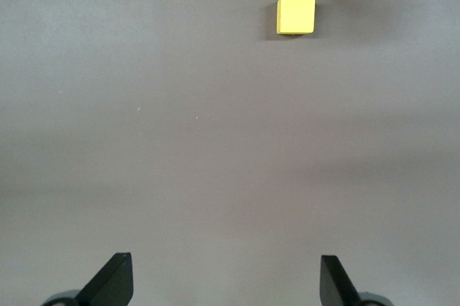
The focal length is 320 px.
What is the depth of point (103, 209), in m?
0.596
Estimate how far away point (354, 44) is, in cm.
52.6
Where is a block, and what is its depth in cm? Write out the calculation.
Pixel: (295, 9)
Edges: (277, 15), (314, 15)
Size in the image = 314 - 277 = 37 px
Physical size: about 5.4 cm
Distance from the camera = focal length * physical size / size in the image = 320 * 5.4 / 37 = 46.7 cm
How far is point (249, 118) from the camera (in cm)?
55.6
